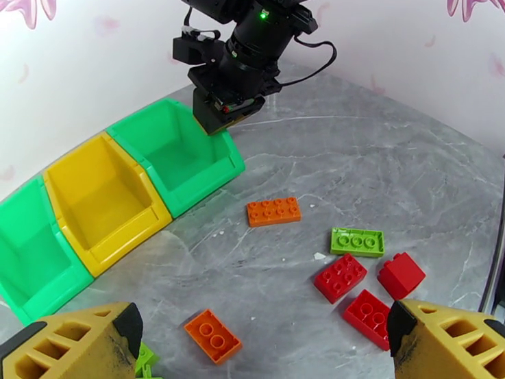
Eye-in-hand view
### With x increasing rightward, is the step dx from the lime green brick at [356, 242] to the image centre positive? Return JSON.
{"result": "no"}

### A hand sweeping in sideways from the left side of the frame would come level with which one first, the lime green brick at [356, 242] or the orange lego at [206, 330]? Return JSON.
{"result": "the orange lego"}

